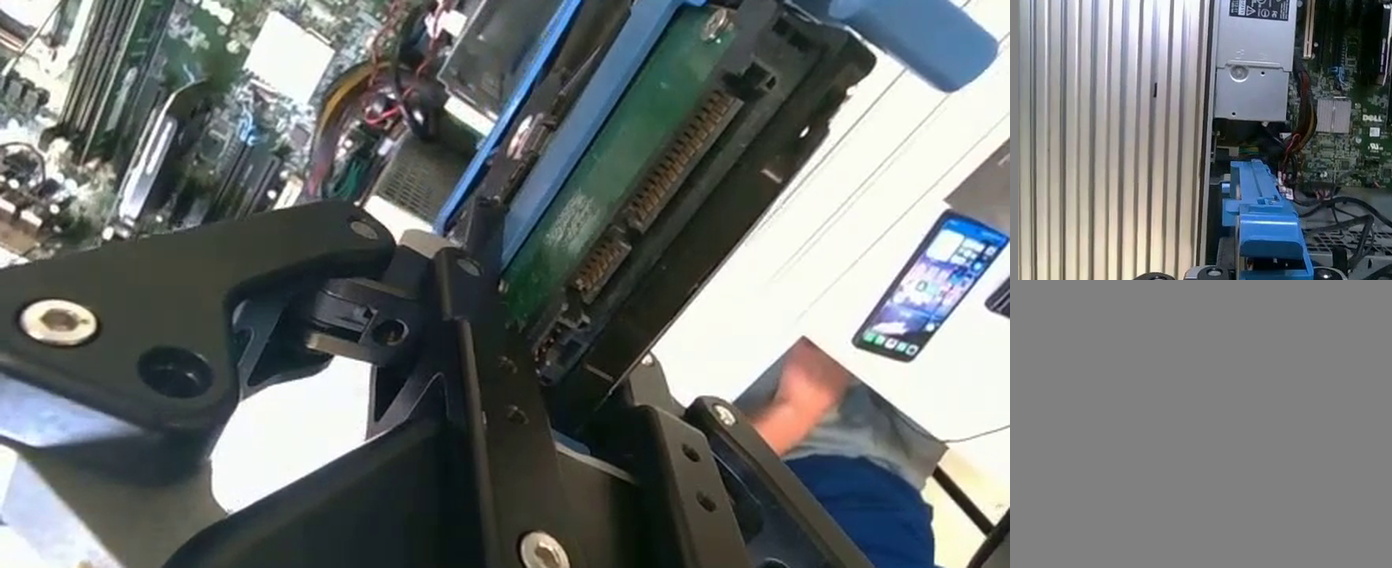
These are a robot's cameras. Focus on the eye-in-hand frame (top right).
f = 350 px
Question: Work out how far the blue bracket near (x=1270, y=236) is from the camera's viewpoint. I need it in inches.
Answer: That's 4.1 inches.

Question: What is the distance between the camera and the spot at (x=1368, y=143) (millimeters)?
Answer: Its depth is about 441 millimeters.

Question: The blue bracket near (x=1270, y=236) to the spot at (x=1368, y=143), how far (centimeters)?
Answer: 39.1 centimeters

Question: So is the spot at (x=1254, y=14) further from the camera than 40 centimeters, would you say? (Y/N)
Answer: N

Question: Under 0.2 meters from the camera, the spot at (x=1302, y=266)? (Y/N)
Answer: Y

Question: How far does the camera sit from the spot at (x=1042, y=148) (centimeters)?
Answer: Close to 48.8 centimeters.

